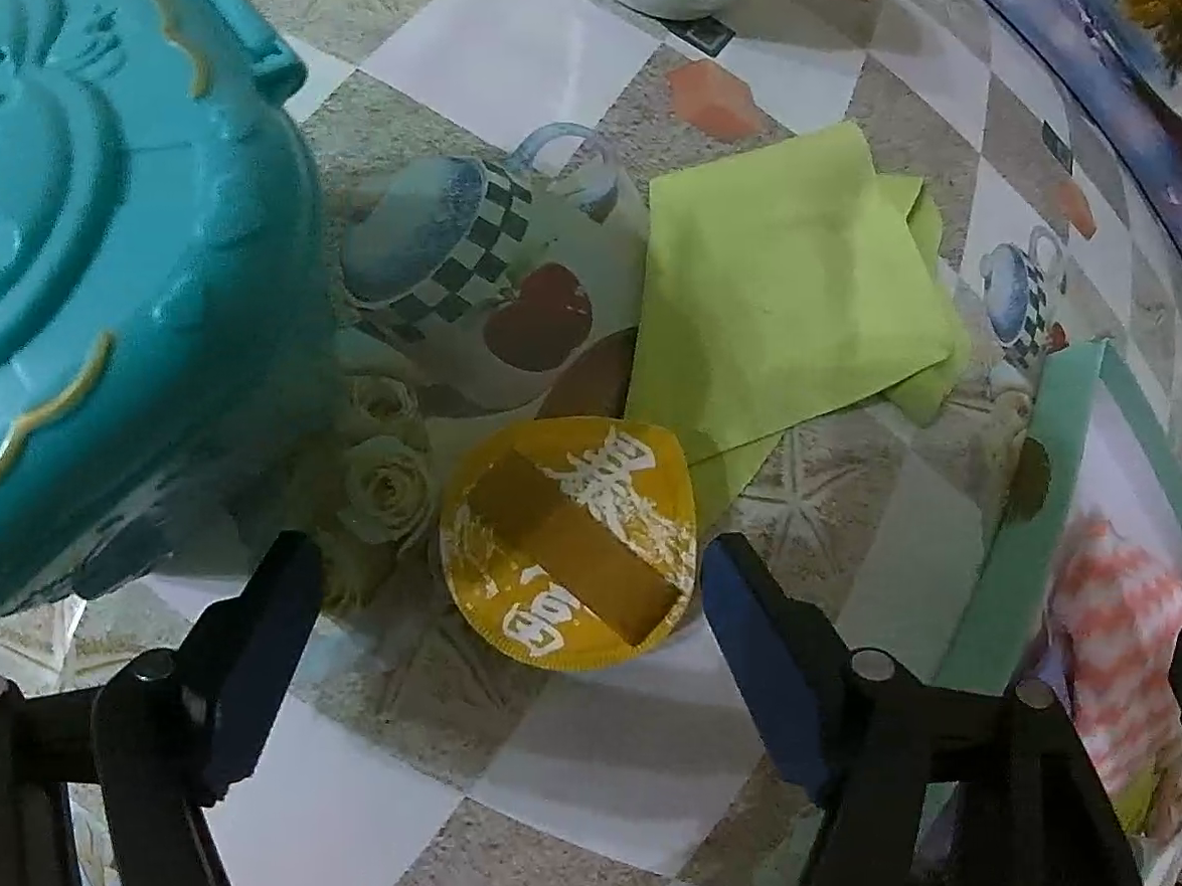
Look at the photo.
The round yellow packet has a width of five centimetres.
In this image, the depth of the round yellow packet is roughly eleven centimetres.
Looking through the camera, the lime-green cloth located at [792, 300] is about fourteen centimetres away.
